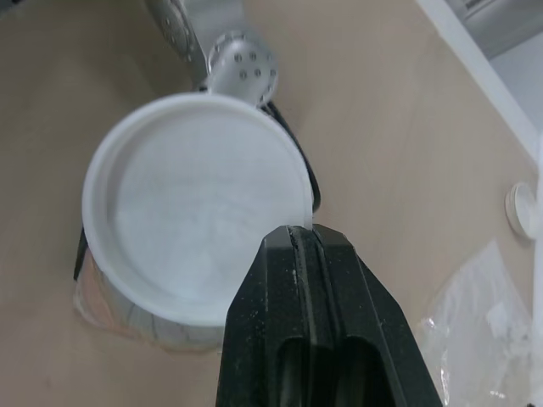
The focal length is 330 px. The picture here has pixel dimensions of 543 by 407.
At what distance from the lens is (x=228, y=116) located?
97mm

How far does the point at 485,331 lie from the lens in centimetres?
45.8

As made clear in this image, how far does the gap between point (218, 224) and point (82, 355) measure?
0.569ft

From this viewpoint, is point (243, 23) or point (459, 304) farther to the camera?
point (459, 304)

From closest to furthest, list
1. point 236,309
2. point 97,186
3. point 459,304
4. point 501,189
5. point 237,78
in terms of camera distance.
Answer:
point 236,309 < point 97,186 < point 237,78 < point 459,304 < point 501,189

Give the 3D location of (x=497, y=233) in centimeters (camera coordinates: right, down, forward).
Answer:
(37.0, 4.9, 54.3)

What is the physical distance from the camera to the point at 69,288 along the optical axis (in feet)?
0.708

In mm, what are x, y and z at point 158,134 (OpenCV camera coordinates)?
(-33, -20, 95)

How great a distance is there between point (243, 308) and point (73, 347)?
20.4 cm

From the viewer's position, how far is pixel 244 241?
105mm

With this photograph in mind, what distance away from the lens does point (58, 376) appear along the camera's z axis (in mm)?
202

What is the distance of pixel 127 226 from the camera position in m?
0.097

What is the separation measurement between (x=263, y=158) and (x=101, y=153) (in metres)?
0.045

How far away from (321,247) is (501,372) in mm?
540

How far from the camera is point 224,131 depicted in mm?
99

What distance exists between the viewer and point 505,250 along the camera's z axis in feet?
1.786

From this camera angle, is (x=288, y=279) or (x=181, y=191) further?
(x=181, y=191)

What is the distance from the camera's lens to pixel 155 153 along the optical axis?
97 mm

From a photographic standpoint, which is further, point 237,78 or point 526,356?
point 526,356

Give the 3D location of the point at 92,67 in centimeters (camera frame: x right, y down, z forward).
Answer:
(-14.0, -10.6, 25.6)

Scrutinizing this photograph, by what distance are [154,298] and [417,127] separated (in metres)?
0.474

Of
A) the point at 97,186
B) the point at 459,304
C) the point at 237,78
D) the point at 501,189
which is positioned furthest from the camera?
the point at 501,189
